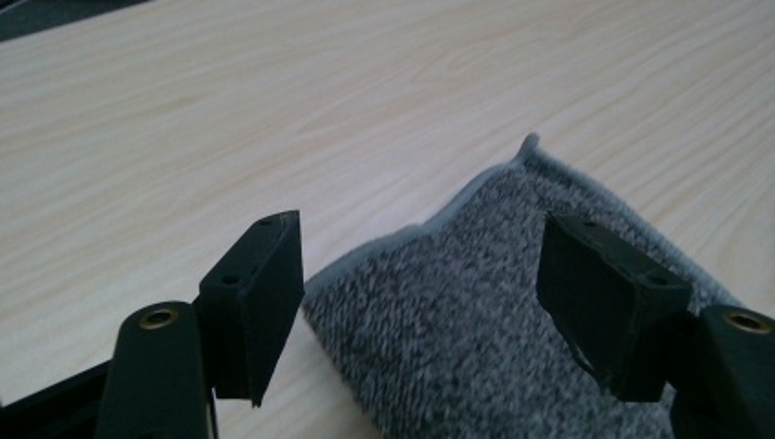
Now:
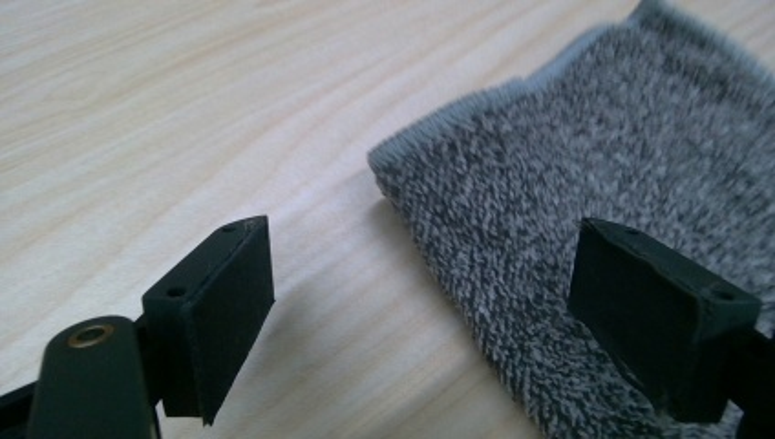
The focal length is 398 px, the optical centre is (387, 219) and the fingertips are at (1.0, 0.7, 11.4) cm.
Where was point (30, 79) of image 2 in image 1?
[127, 193]
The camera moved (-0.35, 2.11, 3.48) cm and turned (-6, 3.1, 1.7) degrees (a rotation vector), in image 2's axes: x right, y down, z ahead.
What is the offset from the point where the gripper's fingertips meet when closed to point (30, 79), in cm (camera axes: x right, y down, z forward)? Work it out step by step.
Same point in image 1: (127, 193)
Lens distortion: small
Corrected for the turn = (127, 193) rotated by (6, -3.1, -1.7) degrees = (90, 157)
Parallax in y = 157 - 79 = 78 px
Pixels from centre = 157 - 219 = -62 px
Depth = (focal length * move down - pixels from centre * move ahead) / parallax = (398 * 2.11 - (-62) * 3.48) / 78 = (839.78 - (-215.76)) / 78 = 1055.54 / 78 = 13.5 cm
Right of the camera = (x - centre x) * depth / focal length = (30 - 387) * 13.5 / 398 = -12.1 cm
Down from the camera = (y - centre y) * depth / focal length = (79 - 219) * 13.5 / 398 = -4.7 cm
Offset = (right, down, depth) - fingertips = (-12.1, -4.7, 13.5) - (1.0, 0.7, 11.4) = (-13.1, -5.4, 2.1) cm
Between the fingers? no
